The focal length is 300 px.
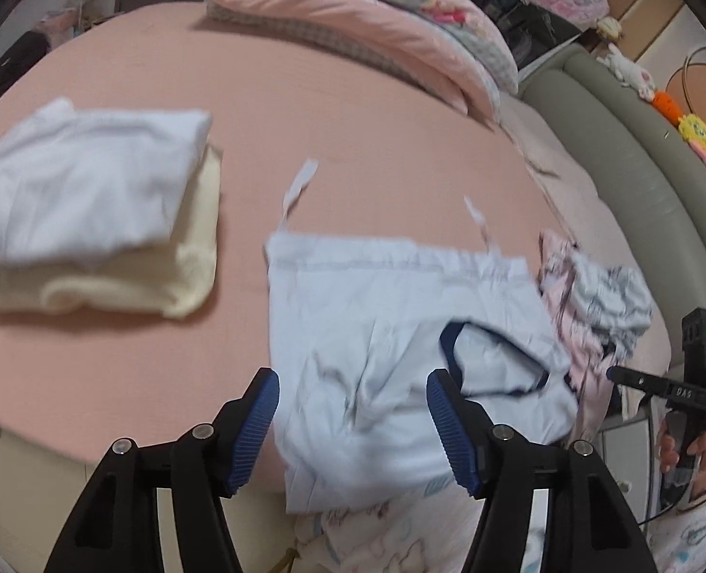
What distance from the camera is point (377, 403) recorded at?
0.200m

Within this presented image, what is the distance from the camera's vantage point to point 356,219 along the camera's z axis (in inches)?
11.16

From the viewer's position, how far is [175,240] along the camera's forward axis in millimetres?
167

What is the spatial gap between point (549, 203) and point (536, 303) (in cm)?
41.4

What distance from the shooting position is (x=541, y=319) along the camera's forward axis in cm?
35.1

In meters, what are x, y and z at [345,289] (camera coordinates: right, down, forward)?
(-0.006, 0.002, 0.243)

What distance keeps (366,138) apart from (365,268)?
220 mm

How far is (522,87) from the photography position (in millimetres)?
1079

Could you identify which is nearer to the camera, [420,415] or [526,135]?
[420,415]

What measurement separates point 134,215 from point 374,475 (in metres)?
0.229

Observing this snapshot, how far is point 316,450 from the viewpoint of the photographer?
0.172 m

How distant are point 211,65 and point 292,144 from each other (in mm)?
270

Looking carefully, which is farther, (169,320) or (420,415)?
(420,415)

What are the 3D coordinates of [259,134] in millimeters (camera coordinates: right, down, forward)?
(-107, -176, 295)

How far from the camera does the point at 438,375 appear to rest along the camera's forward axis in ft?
0.347

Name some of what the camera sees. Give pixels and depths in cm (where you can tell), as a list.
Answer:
- grey padded headboard [643,169]
- pale blue garment [379,313]
- rolled pink duvet [365,30]
- bed [115,352]: 14.4 cm

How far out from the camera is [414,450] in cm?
19.3

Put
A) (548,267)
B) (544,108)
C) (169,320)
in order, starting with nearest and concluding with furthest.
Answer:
1. (169,320)
2. (548,267)
3. (544,108)
